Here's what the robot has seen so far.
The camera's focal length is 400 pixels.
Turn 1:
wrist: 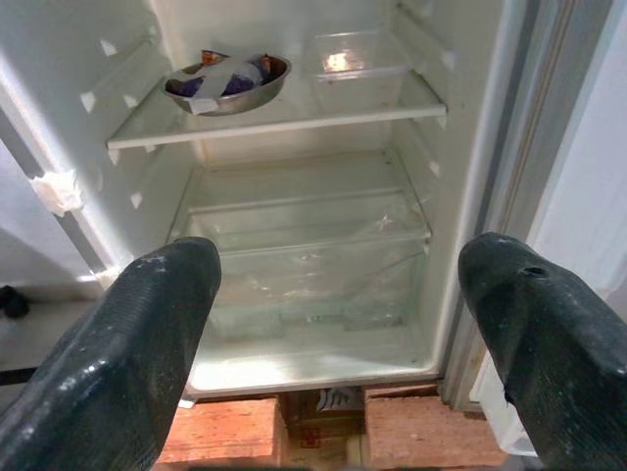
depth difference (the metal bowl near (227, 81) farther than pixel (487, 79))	0.136 m.
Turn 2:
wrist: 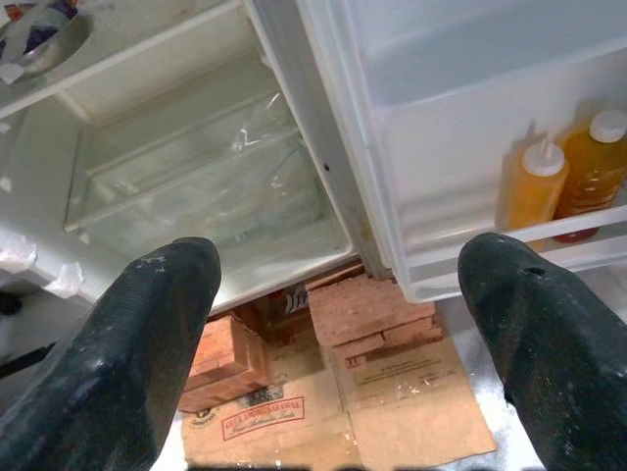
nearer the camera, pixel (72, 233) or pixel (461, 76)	Pixel (461, 76).
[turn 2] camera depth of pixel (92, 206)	0.670 m.
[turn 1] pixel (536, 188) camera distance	0.352 m.
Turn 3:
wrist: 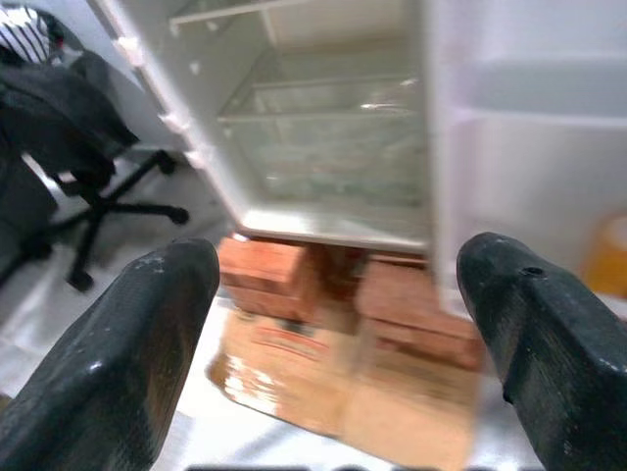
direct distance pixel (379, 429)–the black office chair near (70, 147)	0.928 m.
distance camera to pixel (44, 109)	0.902 m.
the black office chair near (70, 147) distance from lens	0.919 m.
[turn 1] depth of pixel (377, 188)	0.687 m.
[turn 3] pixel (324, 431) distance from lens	0.804 m.
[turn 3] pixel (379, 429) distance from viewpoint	0.782 m.
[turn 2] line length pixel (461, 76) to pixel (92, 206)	0.620 m.
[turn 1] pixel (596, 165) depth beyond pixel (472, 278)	0.186 m.
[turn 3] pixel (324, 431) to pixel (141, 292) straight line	0.835 m.
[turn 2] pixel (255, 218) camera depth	0.711 m.
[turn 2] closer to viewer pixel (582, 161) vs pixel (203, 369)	Pixel (582, 161).
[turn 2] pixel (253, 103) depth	0.660 m.
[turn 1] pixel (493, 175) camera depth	0.387 m.
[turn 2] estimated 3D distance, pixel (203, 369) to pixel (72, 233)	0.321 m.
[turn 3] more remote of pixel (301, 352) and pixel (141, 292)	Pixel (301, 352).
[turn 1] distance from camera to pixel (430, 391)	0.677 m.
